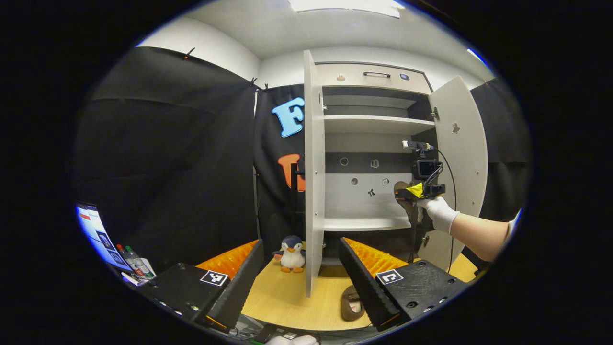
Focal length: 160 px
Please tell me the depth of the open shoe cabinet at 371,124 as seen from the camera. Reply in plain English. It's about 0.529 m away.
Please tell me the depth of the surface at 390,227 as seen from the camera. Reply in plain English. It's about 0.463 m away.
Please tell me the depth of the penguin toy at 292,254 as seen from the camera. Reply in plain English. It's about 0.616 m away.
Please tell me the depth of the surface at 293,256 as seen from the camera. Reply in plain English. It's about 0.612 m away.
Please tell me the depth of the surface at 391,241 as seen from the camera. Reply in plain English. It's about 0.615 m away.
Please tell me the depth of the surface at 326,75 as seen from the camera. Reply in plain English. It's about 0.468 m away.
